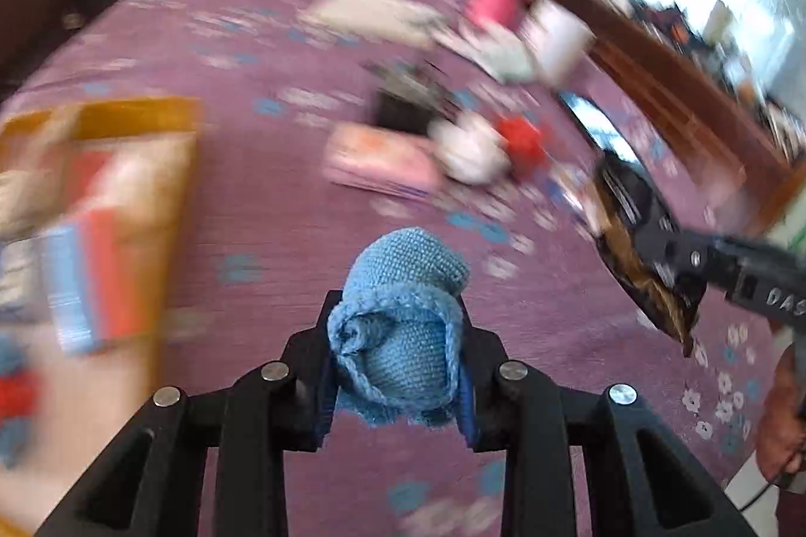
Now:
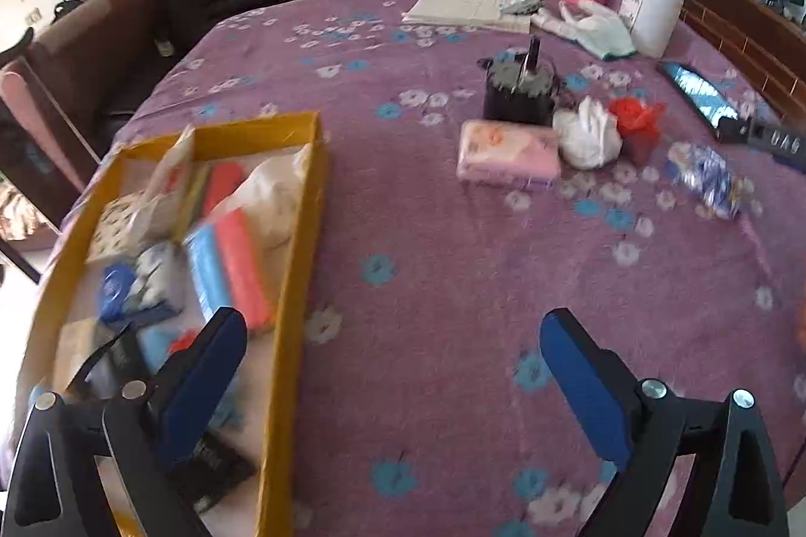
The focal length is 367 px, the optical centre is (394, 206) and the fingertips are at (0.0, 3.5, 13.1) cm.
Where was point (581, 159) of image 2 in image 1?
[458, 171]
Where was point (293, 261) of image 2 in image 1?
[153, 254]
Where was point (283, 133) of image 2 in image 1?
[162, 119]
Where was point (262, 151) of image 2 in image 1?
[138, 135]
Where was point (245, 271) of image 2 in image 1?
[101, 267]
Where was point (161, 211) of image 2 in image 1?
[37, 191]
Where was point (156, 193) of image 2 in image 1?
[32, 172]
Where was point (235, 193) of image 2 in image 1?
[107, 177]
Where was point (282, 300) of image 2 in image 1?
[139, 294]
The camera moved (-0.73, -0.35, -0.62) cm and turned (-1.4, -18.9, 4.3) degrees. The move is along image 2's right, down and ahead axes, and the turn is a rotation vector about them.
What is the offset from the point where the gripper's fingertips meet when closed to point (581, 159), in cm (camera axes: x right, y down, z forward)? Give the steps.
Same point in image 1: (458, 171)
Lens distortion: too large to triangulate
Depth by eye ≈ 26.2 cm
Right of the camera ≈ 14.8 cm
Down from the camera ≈ -3.7 cm
From the fingertips = (right, down, depth) − fingertips = (14.8, -3.7, 26.2) − (0.0, 3.5, 13.1) = (14.8, -7.2, 13.1) cm
Between the fingers? no
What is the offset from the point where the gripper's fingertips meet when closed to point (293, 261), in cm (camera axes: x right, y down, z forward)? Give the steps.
Same point in image 1: (153, 254)
Lens distortion: too large to triangulate
Depth by eye ≈ 19.4 cm
Right of the camera ≈ -5.5 cm
Down from the camera ≈ 3.0 cm
From the fingertips = (right, down, depth) − fingertips = (-5.5, 3.0, 19.4) − (0.0, 3.5, 13.1) = (-5.5, -0.5, 6.3) cm
Between the fingers? no
